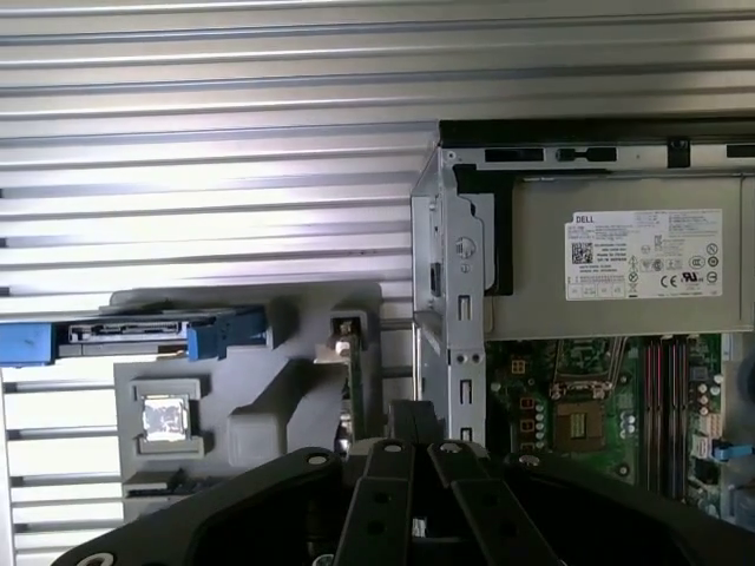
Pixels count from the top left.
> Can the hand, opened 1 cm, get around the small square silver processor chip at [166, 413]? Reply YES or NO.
NO
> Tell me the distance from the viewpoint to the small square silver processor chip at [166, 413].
The small square silver processor chip at [166, 413] appears at a camera distance of 36.3 cm.
